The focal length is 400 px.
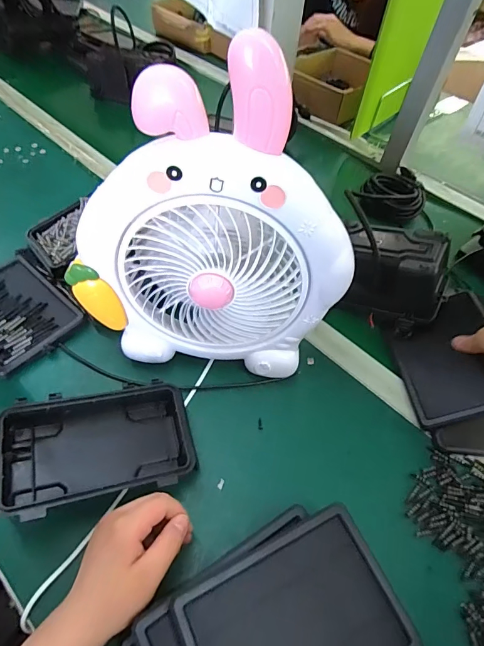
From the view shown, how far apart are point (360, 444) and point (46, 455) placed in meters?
0.327

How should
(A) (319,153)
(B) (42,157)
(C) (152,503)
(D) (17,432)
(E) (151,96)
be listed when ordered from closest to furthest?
(E) (151,96), (C) (152,503), (D) (17,432), (B) (42,157), (A) (319,153)

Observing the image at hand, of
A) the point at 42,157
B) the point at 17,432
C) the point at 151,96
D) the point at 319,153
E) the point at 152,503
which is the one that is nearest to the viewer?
the point at 151,96

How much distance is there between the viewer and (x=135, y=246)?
1.183 ft

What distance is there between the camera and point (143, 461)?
1.327 ft

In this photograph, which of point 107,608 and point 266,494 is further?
point 266,494

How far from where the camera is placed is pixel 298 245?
0.343m

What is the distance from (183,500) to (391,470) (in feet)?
0.728

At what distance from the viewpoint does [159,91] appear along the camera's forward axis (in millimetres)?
275

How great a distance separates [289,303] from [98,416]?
0.236 meters

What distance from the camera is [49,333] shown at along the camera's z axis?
48.0 centimetres

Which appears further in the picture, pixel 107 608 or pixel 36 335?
pixel 36 335

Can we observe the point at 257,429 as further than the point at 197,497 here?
Yes

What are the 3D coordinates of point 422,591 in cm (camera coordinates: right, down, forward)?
(16.6, 24.7, 36.4)

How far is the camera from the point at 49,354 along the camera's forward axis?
474mm

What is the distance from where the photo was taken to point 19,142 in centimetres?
72.6

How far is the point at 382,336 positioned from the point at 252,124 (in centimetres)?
33.5

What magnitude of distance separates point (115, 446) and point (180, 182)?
0.269m

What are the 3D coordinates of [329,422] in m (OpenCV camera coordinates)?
(0.101, 0.114, 0.456)

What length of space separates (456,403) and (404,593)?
0.648 ft

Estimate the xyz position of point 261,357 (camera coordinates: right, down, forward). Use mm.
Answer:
(22, 39, 453)

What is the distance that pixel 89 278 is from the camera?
39.1 centimetres

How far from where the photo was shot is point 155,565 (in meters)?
0.312
